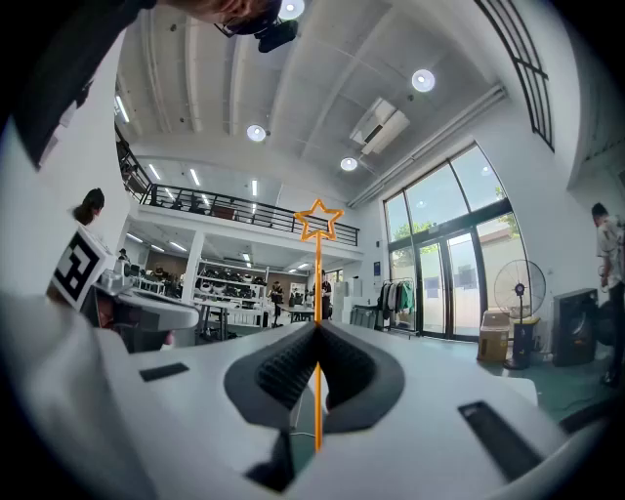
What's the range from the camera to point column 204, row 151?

451.6 cm

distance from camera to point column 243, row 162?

506.4 cm

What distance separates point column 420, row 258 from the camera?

366.1 cm

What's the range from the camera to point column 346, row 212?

624.1 cm

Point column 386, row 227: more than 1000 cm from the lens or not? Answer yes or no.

no

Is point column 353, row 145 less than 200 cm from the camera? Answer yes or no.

no

